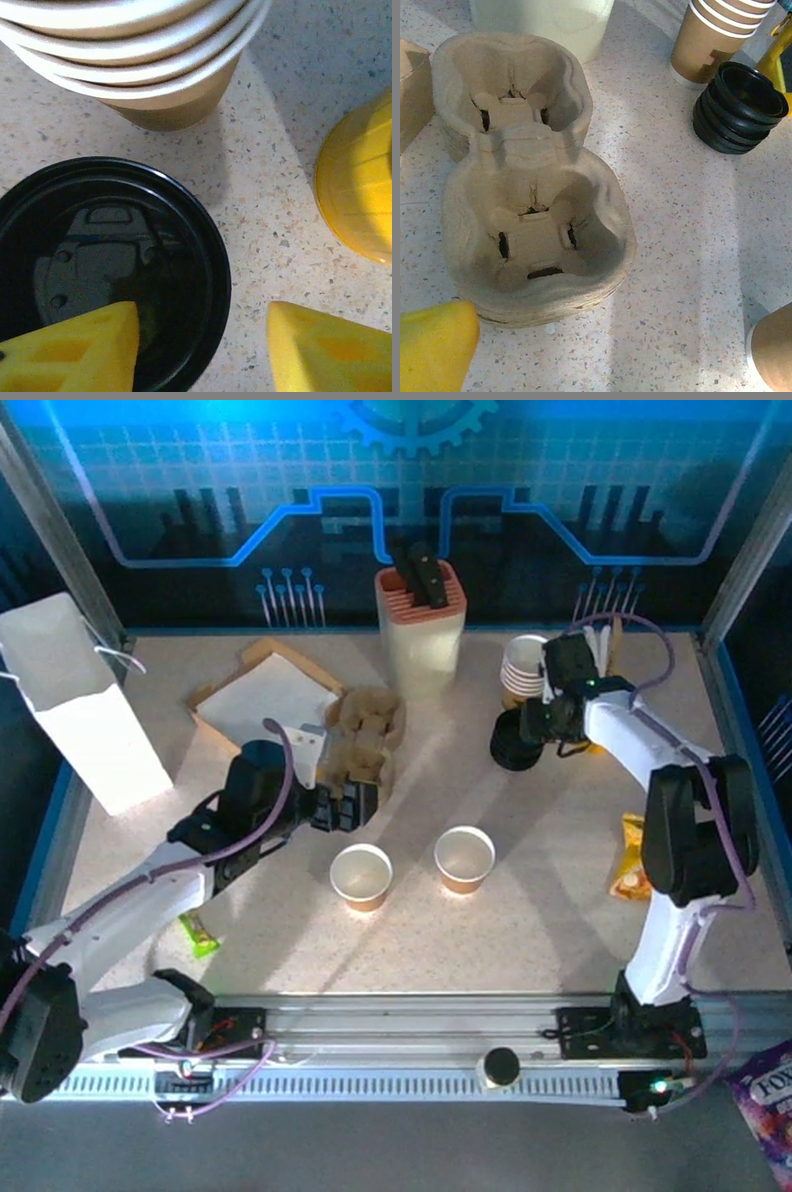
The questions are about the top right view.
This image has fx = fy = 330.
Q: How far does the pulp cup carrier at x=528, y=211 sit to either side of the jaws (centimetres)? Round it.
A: Left by 8 centimetres
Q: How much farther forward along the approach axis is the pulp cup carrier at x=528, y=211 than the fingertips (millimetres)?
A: About 138 millimetres
